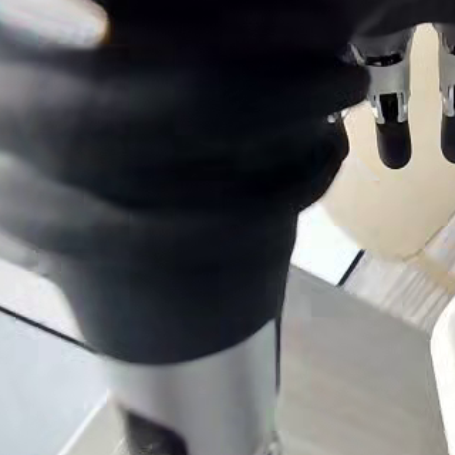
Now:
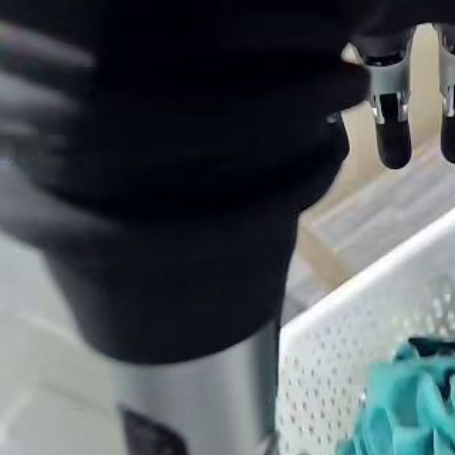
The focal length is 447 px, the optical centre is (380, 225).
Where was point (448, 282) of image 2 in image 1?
out of view
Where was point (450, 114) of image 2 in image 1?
on the gripper
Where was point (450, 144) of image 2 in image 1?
on the gripper
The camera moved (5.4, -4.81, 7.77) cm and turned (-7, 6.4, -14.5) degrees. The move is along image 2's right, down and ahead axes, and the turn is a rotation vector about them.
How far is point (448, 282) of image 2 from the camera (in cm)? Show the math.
In image 1: out of view, so can't triangulate
Depth: about 29.8 cm
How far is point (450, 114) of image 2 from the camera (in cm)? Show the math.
In image 1: it moves with the camera, so can't triangulate
Depth: about 18.5 cm
